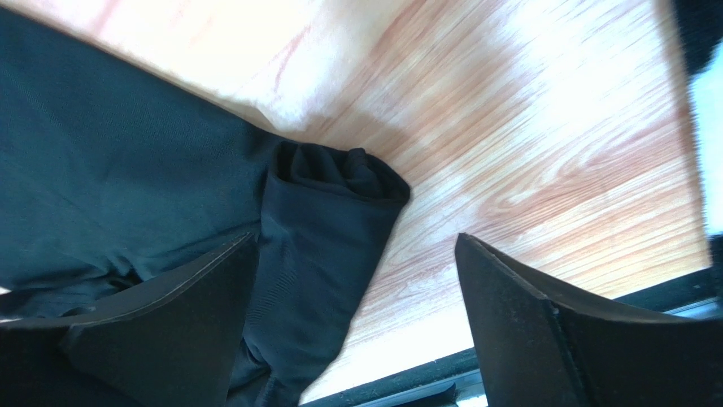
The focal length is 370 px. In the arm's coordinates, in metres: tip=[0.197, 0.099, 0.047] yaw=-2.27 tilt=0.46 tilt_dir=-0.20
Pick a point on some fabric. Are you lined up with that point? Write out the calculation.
Fabric: at (144, 177)
Going straight down, the gripper lands at: (365, 220)
Error right in the picture ≈ -0.127 m
Error up in the picture ≈ 0.005 m
Picture right, in the arm's axes = (cos(yaw), sin(yaw)) = (cos(-2.27), sin(-2.27)) = (-0.644, -0.765)
Picture up, in the arm's axes = (-sin(yaw), cos(yaw)) = (0.765, -0.644)
Move = error right · picture right + error up · picture up = -0.127 · (-0.644, -0.765) + 0.005 · (0.765, -0.644) = (0.086, 0.094) m
New position = tip + move = (0.197, 0.099) + (0.086, 0.094) = (0.283, 0.193) m
Distance to move = √(0.086² + 0.094²) = 0.127 m
Lined up (within 0.02 m)? 0.127 ≥ 0.02, so no
